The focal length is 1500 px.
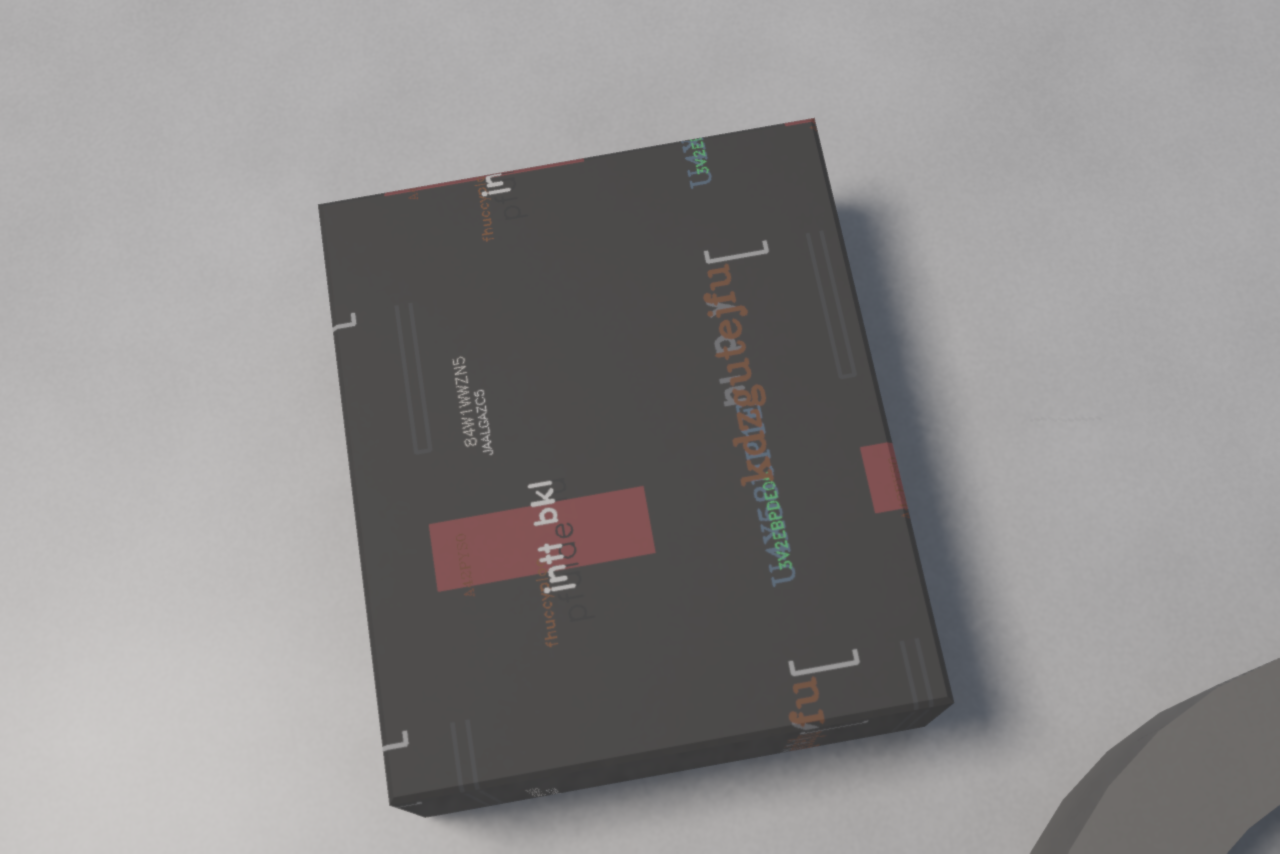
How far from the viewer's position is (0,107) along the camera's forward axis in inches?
9.51

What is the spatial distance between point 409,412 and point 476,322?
0.049 ft

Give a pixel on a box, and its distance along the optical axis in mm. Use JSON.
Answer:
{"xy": [621, 472], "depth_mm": 191}

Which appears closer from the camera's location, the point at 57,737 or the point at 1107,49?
the point at 57,737

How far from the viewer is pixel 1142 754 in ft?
0.59

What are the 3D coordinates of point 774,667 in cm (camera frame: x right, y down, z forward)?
(1.6, 2.9, 18.3)

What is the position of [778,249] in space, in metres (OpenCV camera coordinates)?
(0.018, -0.024, 0.200)

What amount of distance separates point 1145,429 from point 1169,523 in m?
0.01

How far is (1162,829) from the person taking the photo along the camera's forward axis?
0.584 ft

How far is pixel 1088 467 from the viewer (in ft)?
0.71

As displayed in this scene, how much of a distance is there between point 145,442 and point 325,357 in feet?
0.10

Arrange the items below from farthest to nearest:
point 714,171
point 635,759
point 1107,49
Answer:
point 1107,49, point 714,171, point 635,759

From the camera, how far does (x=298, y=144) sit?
23.8 centimetres

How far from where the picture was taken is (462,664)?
7.26 inches

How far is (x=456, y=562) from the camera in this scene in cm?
18.8

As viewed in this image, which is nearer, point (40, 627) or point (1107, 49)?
point (40, 627)

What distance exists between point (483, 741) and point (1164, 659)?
96 mm

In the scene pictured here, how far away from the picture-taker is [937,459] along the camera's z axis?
0.715 feet
